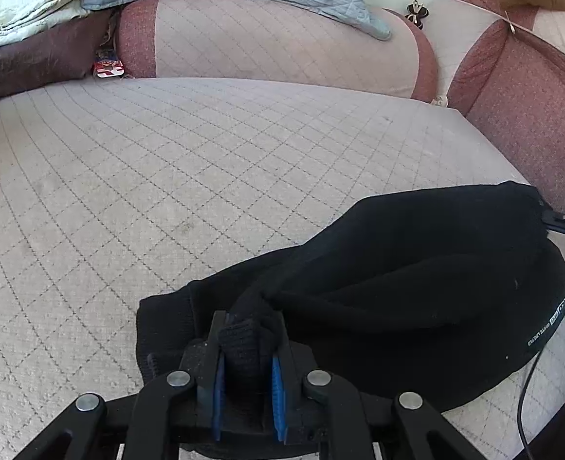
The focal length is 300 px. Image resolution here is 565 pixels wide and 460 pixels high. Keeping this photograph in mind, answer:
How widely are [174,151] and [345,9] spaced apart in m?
0.492

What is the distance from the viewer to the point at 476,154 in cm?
50.4

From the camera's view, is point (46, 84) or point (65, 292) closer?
point (65, 292)

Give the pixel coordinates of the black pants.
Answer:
(410,283)

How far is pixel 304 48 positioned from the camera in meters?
0.553

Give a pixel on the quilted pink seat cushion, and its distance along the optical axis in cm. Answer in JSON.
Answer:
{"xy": [152, 186], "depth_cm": 27.0}

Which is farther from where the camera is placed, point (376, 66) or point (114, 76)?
point (376, 66)

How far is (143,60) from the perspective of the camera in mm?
495

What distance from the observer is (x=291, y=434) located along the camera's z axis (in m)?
0.062

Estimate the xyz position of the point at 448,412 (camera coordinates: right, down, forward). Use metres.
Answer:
(0.127, 0.131, 0.164)

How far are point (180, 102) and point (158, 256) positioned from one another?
30.2 cm

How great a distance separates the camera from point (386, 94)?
0.655 m

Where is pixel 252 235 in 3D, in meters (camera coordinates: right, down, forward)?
(-0.025, 0.004, 0.251)

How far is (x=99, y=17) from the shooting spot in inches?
15.93

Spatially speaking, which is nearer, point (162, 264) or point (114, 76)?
point (162, 264)

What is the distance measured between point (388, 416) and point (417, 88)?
792 mm

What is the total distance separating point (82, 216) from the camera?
0.740 ft

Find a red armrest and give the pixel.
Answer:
[542,104]

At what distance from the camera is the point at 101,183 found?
260mm

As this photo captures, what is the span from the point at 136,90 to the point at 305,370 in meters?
0.524
